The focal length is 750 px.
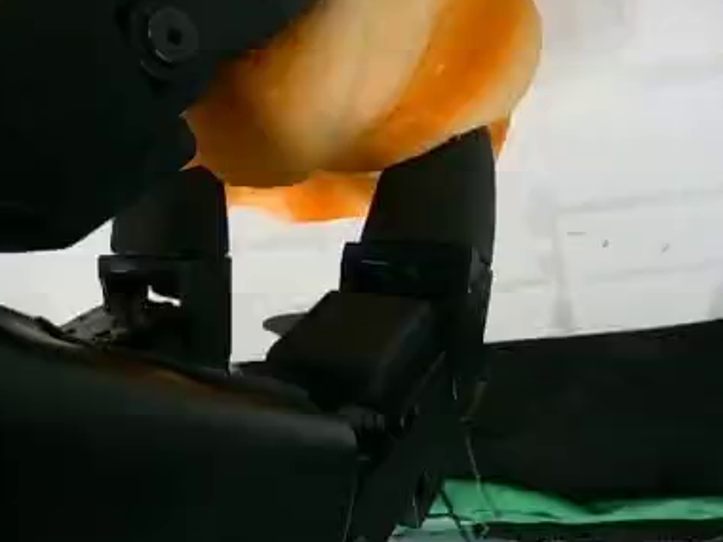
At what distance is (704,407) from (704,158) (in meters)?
0.525

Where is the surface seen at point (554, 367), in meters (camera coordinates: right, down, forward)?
(0.195, 0.098, 0.757)

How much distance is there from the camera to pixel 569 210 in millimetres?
291

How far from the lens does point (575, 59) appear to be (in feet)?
0.639

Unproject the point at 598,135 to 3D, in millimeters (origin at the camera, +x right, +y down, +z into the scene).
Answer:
(76, -43, 235)

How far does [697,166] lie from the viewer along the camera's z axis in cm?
25.6

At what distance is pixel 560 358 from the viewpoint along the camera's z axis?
75.7 cm

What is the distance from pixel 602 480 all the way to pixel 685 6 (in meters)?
0.633

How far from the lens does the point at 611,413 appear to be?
73.1 centimetres

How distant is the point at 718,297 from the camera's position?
405 mm

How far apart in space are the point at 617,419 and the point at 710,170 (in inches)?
20.38

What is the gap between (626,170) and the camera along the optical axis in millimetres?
259

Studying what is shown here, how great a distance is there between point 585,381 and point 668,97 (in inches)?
22.39

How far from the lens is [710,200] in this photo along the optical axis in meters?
0.284

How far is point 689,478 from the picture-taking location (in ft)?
2.295

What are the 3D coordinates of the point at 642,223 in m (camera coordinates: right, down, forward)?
(0.115, -0.020, 0.304)
